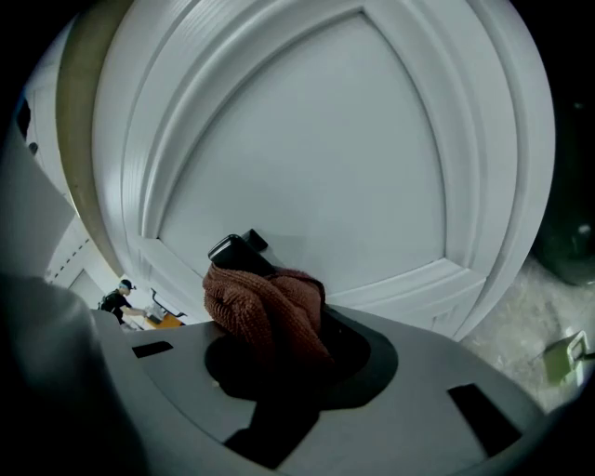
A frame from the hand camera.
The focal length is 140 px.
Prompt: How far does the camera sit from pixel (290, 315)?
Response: around 6.9 centimeters

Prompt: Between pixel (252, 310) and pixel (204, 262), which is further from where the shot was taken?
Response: pixel (204, 262)

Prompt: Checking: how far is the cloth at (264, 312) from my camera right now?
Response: around 6.7 centimeters

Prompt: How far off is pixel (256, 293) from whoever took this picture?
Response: around 6.9 centimeters

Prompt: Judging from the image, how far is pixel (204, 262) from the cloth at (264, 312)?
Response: around 6.3 centimeters

